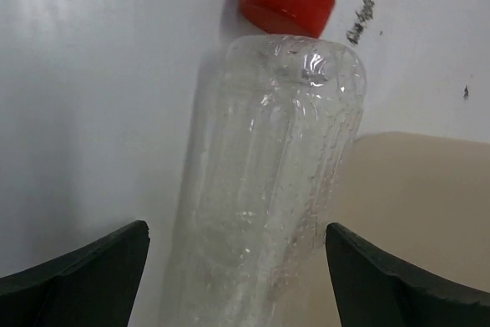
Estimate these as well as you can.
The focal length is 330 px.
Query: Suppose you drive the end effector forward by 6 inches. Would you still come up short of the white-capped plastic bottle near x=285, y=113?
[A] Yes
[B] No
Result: B
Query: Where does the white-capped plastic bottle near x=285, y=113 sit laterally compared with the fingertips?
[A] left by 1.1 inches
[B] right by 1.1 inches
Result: B
